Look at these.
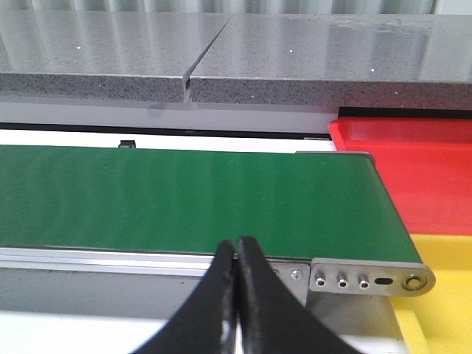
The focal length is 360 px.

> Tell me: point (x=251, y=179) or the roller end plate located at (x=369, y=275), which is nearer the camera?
roller end plate located at (x=369, y=275)
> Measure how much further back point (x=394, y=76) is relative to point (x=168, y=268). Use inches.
10
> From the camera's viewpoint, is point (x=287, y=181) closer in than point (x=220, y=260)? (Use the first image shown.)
no
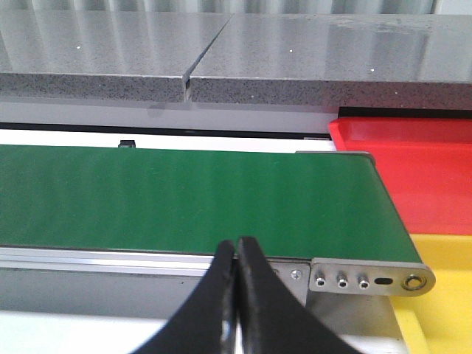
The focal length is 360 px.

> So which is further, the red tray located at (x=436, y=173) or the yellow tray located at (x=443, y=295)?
red tray
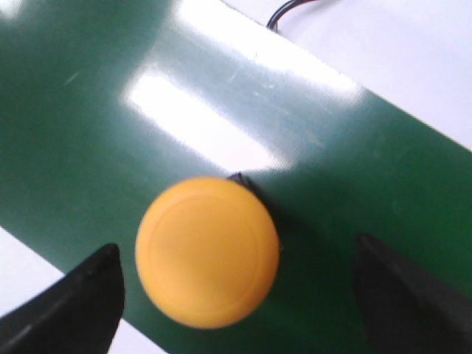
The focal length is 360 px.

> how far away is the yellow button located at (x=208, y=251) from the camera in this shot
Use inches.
4
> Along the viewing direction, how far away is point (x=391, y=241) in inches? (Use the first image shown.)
10
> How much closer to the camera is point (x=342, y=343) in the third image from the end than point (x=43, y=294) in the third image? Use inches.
1
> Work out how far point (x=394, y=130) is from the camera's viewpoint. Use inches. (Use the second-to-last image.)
21
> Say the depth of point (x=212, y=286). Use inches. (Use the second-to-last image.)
3
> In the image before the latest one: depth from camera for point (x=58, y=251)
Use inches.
10
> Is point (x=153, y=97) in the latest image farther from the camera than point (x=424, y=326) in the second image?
no
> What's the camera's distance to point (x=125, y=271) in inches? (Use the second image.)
10
